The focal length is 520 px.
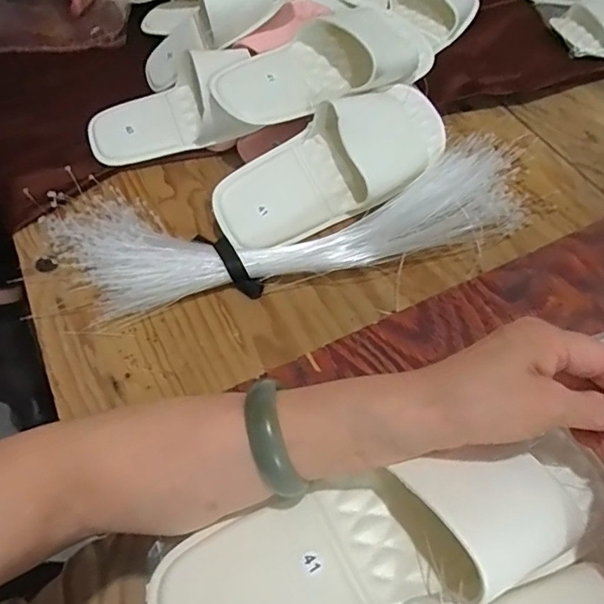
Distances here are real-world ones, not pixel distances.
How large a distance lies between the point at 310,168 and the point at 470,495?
34.2cm

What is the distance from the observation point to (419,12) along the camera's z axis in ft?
2.410

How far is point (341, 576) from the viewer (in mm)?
294

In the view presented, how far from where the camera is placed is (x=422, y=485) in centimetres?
28.8

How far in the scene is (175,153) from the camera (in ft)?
1.858

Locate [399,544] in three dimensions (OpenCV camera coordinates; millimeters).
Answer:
(55, 138, 308)

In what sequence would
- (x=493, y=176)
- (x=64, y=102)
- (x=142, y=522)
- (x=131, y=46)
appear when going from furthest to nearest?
(x=131, y=46) → (x=64, y=102) → (x=493, y=176) → (x=142, y=522)

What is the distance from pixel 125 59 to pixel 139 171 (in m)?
0.215

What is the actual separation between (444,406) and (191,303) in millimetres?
270

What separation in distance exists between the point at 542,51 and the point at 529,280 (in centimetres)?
43.9

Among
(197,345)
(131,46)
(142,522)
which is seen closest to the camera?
(142,522)

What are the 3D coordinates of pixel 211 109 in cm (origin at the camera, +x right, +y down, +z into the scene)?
(-9.6, -20.3, 53.9)

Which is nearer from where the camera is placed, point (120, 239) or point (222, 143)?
point (120, 239)

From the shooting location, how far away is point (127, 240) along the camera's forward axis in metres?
0.478

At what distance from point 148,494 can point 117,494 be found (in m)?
0.017

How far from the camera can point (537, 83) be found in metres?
0.656

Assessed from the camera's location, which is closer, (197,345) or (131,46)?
(197,345)

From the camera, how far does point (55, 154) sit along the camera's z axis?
1.887 ft

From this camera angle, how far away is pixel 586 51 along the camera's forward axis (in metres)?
0.662

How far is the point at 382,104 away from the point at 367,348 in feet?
0.932

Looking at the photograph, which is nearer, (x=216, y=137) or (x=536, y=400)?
(x=536, y=400)

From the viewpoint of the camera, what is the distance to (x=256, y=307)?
0.473m

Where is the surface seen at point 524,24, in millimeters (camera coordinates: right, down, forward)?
(320, -398, 743)
